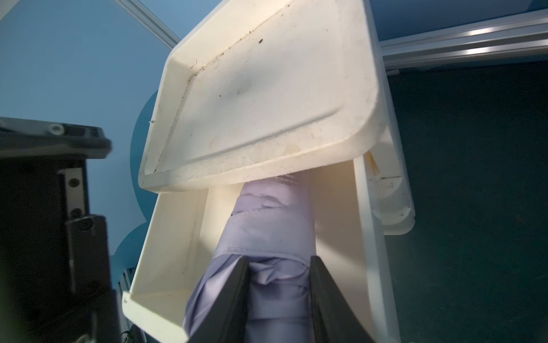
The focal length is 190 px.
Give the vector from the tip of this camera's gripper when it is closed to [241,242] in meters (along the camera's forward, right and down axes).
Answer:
(0.001, -0.017, -0.013)

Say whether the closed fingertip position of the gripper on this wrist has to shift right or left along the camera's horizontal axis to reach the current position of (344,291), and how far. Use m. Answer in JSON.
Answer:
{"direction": "right", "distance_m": 0.052}

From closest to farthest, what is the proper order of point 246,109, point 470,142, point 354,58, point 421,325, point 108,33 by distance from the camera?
point 354,58 < point 246,109 < point 421,325 < point 470,142 < point 108,33

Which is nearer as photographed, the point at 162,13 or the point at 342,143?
the point at 342,143

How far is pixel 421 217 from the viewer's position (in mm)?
266

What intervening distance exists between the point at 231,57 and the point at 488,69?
1.240ft

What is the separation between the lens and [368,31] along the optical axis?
10.8 cm

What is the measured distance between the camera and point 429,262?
24.3 centimetres

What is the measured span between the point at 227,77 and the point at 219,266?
0.191m

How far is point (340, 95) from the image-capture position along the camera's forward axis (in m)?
0.118

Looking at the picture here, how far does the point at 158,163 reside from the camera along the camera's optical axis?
239 millimetres

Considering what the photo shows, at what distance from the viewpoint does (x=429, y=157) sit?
28.7cm

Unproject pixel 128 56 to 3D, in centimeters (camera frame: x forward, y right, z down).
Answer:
(58.6, -44.7, -30.4)

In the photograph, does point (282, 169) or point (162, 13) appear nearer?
point (282, 169)

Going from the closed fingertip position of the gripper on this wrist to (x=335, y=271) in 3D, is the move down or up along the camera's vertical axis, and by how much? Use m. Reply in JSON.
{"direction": "down", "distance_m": 0.029}

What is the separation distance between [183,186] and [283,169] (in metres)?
0.108

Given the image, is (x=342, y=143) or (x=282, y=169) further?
(x=282, y=169)

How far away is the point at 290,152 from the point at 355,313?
0.116 metres

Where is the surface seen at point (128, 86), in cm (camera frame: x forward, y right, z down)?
(60.0, -45.6, -22.3)

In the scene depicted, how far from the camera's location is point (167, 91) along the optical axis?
0.264m

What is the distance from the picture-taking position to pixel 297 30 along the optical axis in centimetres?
17.2

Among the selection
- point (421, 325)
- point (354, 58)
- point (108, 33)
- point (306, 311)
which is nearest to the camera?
point (306, 311)

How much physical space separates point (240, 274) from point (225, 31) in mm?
246

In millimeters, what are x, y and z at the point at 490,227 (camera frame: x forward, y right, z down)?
(225, 254, 71)

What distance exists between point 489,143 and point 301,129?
0.305 m

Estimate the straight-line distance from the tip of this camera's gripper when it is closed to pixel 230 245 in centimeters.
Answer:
2.6

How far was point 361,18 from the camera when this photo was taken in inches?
4.40
